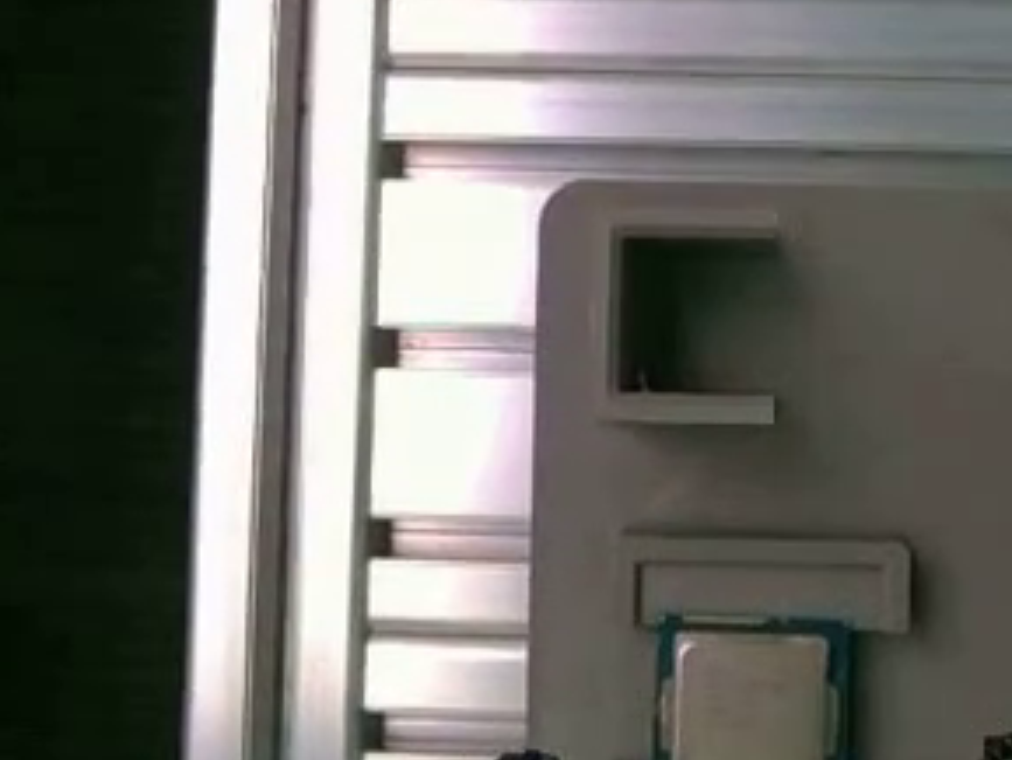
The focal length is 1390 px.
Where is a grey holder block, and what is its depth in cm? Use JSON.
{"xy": [849, 583], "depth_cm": 27.2}
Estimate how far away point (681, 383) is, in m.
0.284
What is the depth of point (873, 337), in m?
0.284
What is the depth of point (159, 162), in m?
1.165
